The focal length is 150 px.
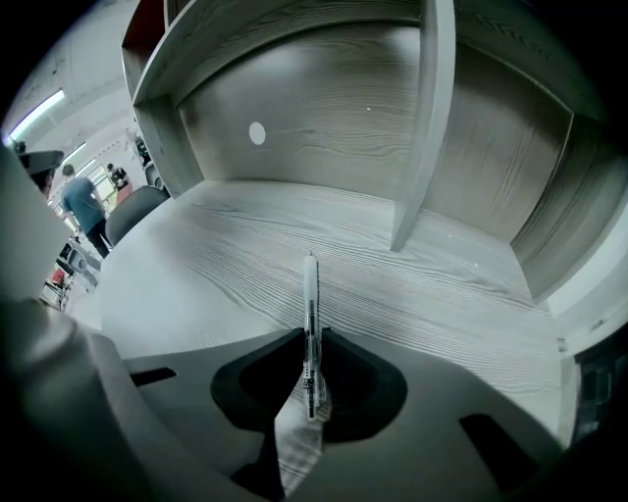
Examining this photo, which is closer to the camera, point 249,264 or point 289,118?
point 249,264

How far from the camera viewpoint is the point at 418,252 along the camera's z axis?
155 mm

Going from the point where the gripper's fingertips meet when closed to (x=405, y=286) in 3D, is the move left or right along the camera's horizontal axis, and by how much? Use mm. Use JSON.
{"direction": "right", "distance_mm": 98}

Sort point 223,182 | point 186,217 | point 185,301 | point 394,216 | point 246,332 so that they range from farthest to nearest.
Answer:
point 223,182 → point 186,217 → point 394,216 → point 185,301 → point 246,332

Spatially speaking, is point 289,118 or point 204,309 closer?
point 204,309

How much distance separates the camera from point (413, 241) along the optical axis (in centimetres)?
16.4

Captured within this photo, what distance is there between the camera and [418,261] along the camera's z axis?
14.9cm

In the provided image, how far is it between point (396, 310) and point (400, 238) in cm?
8.3

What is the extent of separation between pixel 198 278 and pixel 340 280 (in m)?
0.173

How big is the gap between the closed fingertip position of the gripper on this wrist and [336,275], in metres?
0.060

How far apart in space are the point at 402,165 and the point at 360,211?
0.102 metres

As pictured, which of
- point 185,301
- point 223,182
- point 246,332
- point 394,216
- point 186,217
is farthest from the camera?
point 223,182

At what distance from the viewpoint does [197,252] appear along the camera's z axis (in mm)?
188

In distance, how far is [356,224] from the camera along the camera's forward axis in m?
0.195

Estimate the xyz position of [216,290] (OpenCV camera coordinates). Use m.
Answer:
(-0.110, 0.040, 0.146)

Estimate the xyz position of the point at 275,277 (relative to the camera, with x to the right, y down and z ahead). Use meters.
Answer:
(-0.041, 0.024, 0.151)

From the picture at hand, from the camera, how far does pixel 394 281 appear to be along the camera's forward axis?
13.8 cm

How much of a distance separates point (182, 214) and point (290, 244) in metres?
0.324

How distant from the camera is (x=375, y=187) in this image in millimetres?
235

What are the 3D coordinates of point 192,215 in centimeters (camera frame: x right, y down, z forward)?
(-26.9, -8.8, 26.7)

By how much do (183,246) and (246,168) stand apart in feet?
0.805

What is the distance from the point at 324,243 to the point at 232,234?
0.138 meters

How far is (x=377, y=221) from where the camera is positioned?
19.7 centimetres

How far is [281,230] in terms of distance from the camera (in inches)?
7.70

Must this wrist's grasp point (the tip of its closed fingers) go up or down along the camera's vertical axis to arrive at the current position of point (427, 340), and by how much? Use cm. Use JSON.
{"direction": "down", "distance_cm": 2.0}

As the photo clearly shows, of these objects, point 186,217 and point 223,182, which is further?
point 223,182

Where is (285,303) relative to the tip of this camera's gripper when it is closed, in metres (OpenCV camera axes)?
(-0.020, -0.008, 0.026)
